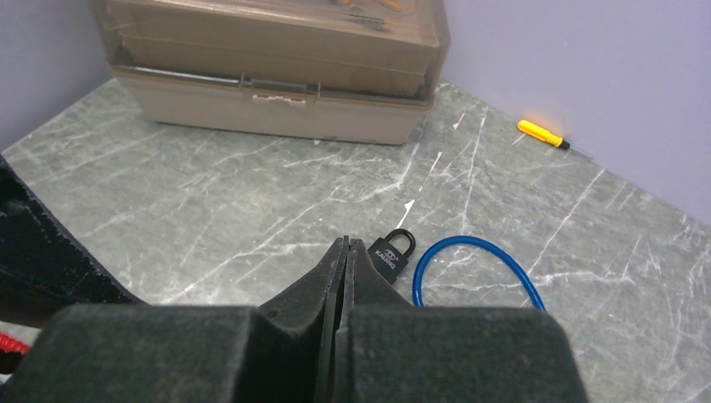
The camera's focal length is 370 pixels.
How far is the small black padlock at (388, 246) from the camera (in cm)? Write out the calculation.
Real size ≈ 5.0 cm
Edge pixels: (379, 237), (406, 264)
Size in the image = sqrt((406 - 379)^2 + (264 - 237)^2) = 38 px
Depth = focal length * real size / size in the image = 370 * 5.0 / 38 = 48.7 cm
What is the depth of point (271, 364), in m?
0.043
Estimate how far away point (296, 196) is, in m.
0.531
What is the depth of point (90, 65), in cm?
54.9
